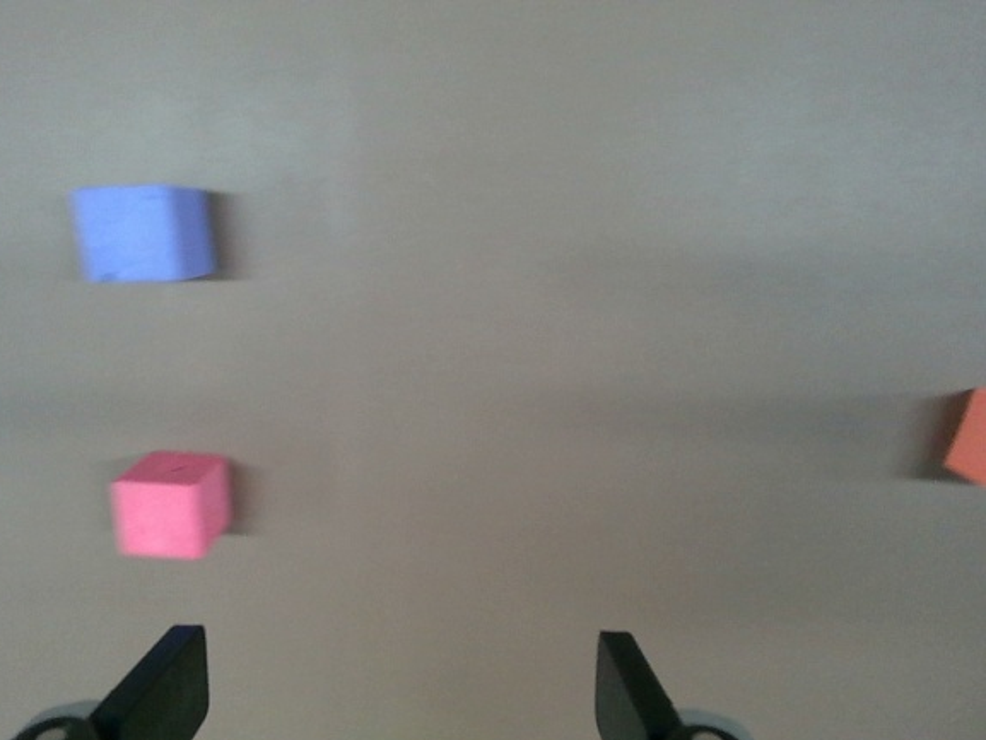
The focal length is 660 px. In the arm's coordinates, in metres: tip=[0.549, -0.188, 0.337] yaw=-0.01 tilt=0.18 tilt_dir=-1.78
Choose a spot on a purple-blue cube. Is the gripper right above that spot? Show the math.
Purple-blue cube: pixel (144, 234)
Where the gripper would land: (446, 378)
Gap right in the image: about -0.187 m
Gap up in the image: about 0.109 m
Image right, in the arm's axes = (cos(yaw), sin(yaw)) = (cos(-0.01), sin(-0.01)) = (1.000, -0.010)
Image up, in the arm's axes = (-sin(yaw), cos(yaw)) = (0.010, 1.000)
Move = gap right * image right + gap up * image up = -0.187 * (1.000, -0.010) + 0.109 * (0.010, 1.000) = (-0.186, 0.111) m
New position = tip + move = (0.549, -0.188) + (-0.186, 0.111) = (0.363, -0.077) m
Distance to move = sqrt((-0.186)^2 + 0.111^2) = 0.217 m
Lined up (within 0.02 m)? 0.217 >= 0.02, so no
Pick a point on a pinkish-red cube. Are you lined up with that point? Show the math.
Pinkish-red cube: pixel (170, 506)
Where the gripper would land: (446, 378)
Gap right in the image: about -0.199 m
Gap up in the image: about -0.081 m
Image right, in the arm's axes = (cos(yaw), sin(yaw)) = (cos(-0.01), sin(-0.01)) = (1.000, -0.010)
Image up, in the arm's axes = (-sin(yaw), cos(yaw)) = (0.010, 1.000)
Move = gap right * image right + gap up * image up = -0.199 * (1.000, -0.010) + (-0.081) * (0.010, 1.000) = (-0.200, -0.079) m
New position = tip + move = (0.549, -0.188) + (-0.200, -0.079) = (0.349, -0.267) m
Distance to move = sqrt((-0.200)^2 + (-0.079)^2) = 0.215 m
Lined up (within 0.02 m)? 0.215 >= 0.02, so no
